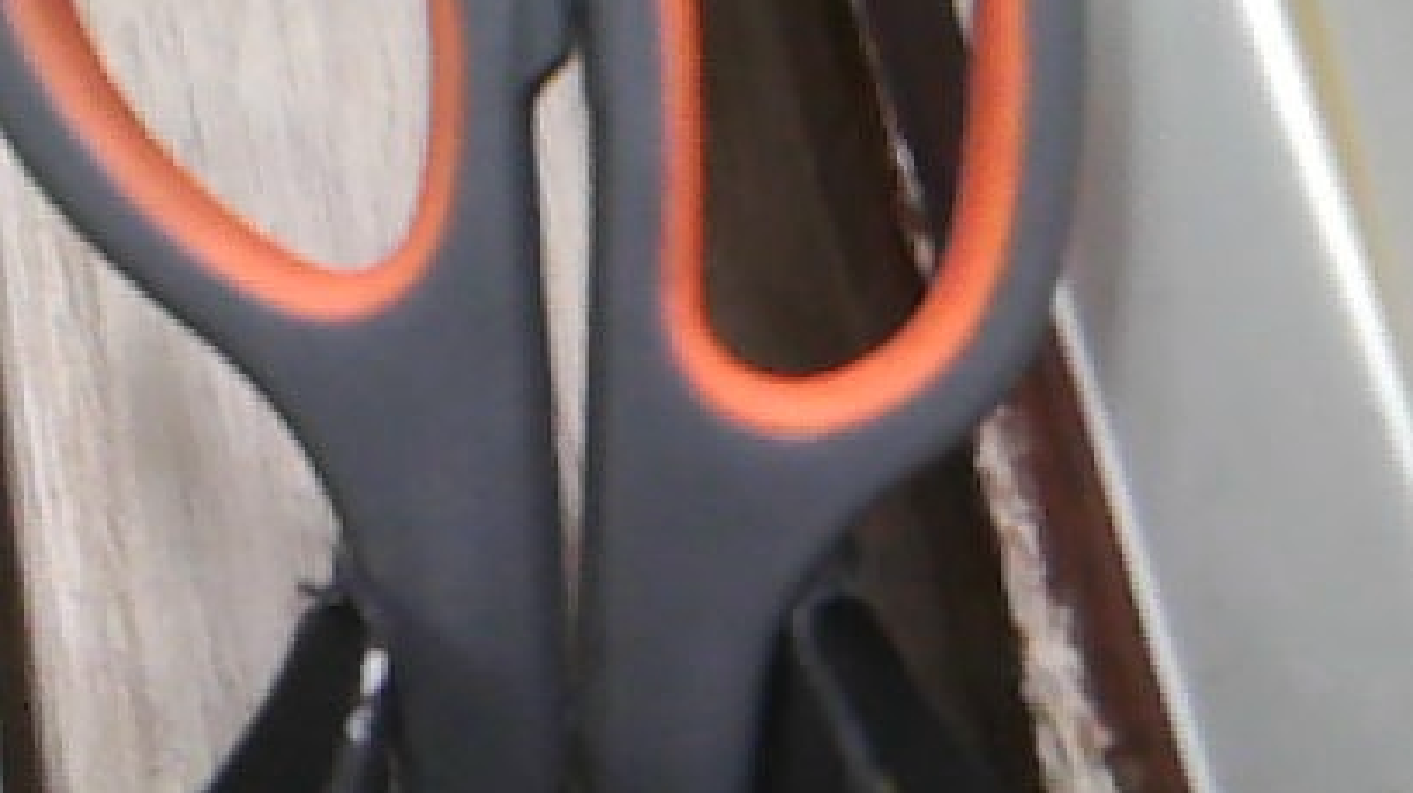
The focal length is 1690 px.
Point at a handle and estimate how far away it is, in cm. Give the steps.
Location: (732, 469)
Endpoints: (596, 209), (1069, 185)
Span in pixels = √((1069 - 596)² + (209 - 185)²) = 474 px
Physical span ≈ 2.8 cm
Distance = focal length × physical span / span in pixels = 1690 × 2.8 / 474 = 10.0 cm
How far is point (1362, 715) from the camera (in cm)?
10.7
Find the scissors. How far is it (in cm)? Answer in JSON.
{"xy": [600, 791], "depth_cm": 8.9}
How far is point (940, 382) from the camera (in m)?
0.097
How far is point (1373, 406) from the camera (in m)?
0.104
